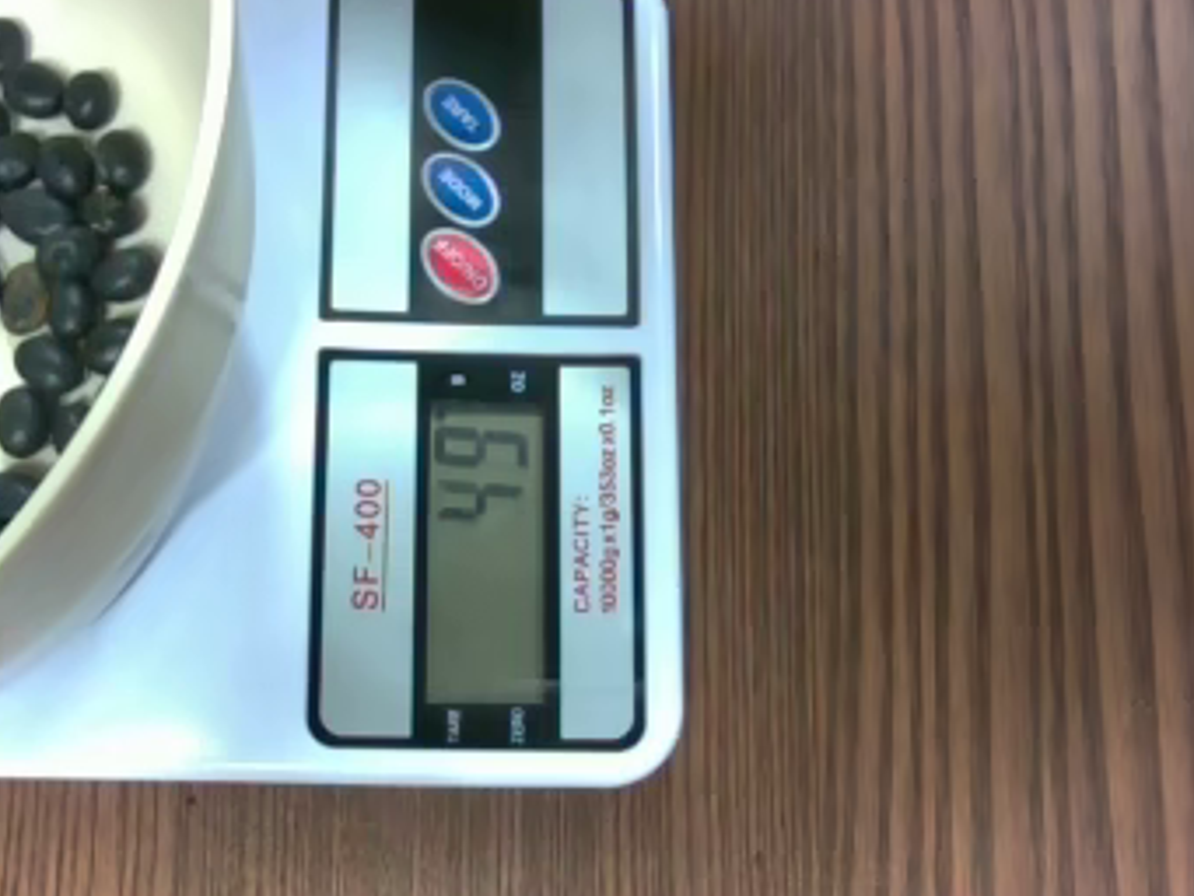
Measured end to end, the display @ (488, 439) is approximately 5.2 centimeters.
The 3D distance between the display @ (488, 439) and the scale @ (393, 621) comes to 3.5 centimeters.
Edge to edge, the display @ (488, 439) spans 2.0 centimeters.
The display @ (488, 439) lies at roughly 19.6 centimeters from the camera.
